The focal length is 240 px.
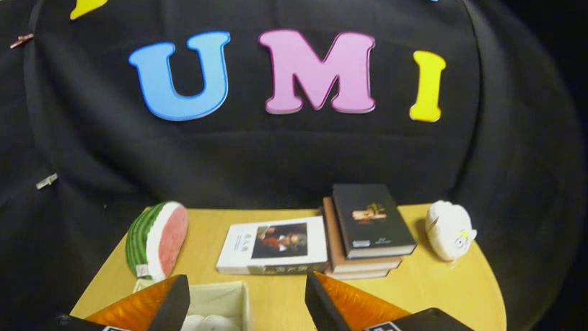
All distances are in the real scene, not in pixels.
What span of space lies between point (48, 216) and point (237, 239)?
2.789 feet

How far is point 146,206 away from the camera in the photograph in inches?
32.63

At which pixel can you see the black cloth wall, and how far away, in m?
(242,154), 0.779 m

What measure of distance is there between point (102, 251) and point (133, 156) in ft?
1.893

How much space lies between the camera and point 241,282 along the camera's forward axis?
329 millimetres

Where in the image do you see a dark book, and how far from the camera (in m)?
[374,220], 0.562 m

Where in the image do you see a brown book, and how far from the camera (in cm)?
[358,266], 48.1 cm

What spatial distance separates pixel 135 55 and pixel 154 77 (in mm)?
121

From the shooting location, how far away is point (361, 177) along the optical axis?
34.38 inches

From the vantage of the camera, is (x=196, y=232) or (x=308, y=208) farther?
(x=308, y=208)

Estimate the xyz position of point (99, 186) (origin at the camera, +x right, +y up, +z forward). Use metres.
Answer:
(-0.802, -0.083, 0.739)

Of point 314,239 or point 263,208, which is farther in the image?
point 263,208

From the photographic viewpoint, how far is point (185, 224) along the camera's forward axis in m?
0.628

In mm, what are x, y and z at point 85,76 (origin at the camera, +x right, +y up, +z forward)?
(-708, 401, 539)

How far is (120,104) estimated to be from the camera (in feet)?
2.071

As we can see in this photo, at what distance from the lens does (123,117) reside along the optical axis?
2.139 feet

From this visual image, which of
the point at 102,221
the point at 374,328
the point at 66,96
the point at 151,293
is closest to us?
the point at 374,328

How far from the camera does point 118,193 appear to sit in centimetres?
78.1

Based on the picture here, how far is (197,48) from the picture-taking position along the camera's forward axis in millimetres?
593

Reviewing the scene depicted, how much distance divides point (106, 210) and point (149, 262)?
633mm
